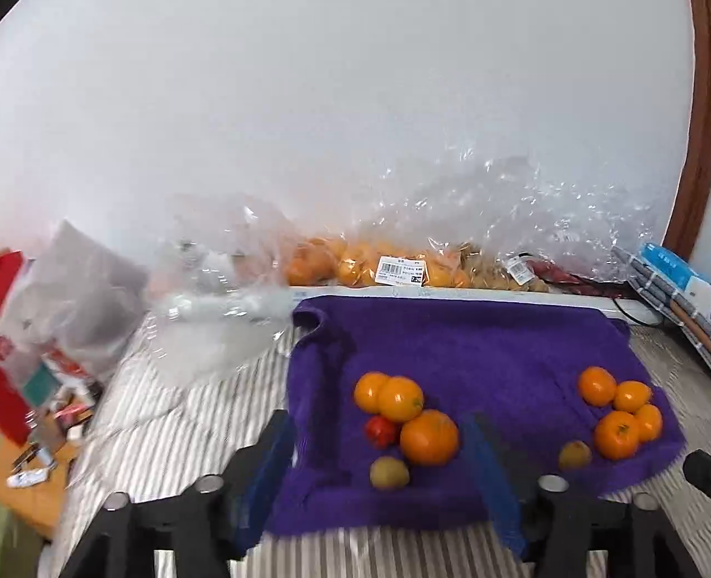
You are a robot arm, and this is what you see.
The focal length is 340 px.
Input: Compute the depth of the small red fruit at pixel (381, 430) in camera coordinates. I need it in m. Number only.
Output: 0.221
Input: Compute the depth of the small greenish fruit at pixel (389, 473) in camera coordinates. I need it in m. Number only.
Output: 0.191
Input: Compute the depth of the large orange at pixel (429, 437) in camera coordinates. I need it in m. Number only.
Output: 0.206
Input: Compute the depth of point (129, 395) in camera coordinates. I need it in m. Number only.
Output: 0.264
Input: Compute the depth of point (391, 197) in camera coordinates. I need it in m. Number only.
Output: 0.458
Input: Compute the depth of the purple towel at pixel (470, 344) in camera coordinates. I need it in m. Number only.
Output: 0.325
